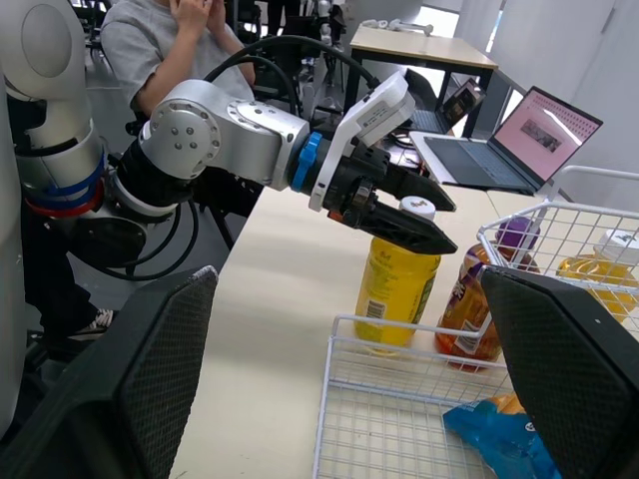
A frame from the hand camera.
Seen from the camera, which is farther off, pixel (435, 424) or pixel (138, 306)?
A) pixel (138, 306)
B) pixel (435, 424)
B
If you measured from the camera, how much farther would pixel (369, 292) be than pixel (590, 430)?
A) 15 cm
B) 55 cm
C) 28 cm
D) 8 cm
C
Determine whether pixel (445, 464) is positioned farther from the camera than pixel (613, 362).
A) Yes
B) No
A
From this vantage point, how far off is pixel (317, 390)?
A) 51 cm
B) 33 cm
B
